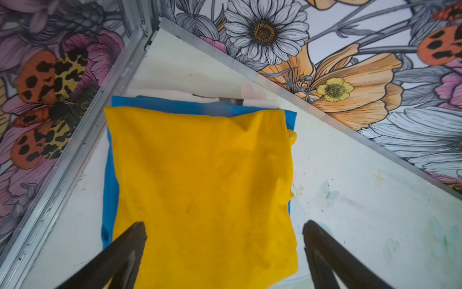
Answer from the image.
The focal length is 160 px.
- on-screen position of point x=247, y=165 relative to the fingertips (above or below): above
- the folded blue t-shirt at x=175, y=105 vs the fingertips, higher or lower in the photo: higher
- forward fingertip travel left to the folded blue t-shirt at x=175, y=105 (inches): 6
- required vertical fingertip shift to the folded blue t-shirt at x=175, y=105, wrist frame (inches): up 1
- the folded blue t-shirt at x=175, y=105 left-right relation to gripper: left
